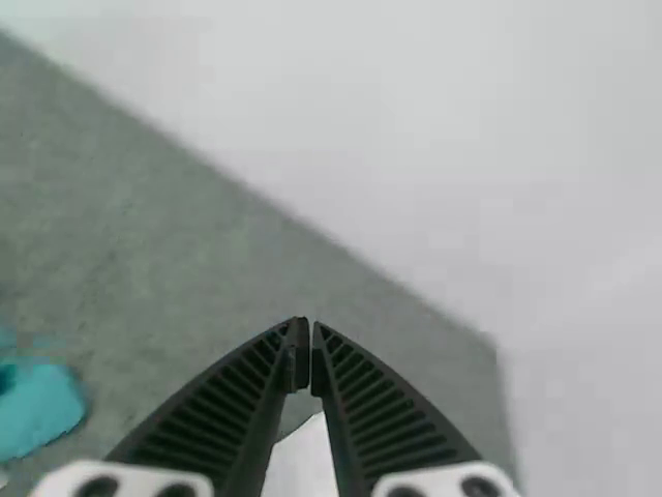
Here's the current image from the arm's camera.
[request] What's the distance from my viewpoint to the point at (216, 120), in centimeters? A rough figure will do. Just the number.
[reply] 51
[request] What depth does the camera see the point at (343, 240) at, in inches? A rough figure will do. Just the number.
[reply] 24
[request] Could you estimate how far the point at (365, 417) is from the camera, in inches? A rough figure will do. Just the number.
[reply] 4
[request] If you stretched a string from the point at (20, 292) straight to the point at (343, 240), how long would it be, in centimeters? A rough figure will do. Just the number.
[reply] 36
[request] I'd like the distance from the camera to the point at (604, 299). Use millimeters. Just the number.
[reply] 617
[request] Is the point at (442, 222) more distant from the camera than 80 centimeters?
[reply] no
